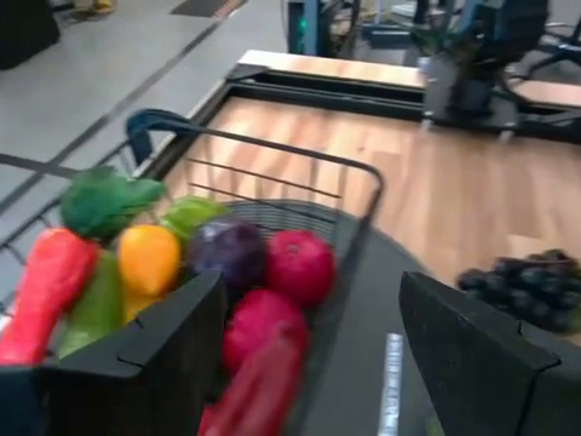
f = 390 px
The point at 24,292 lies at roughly 25 centimetres from the camera.
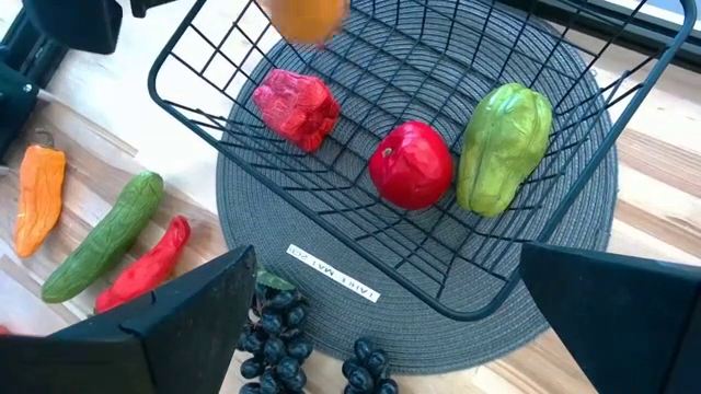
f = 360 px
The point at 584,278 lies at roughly 8 centimetres from the camera.
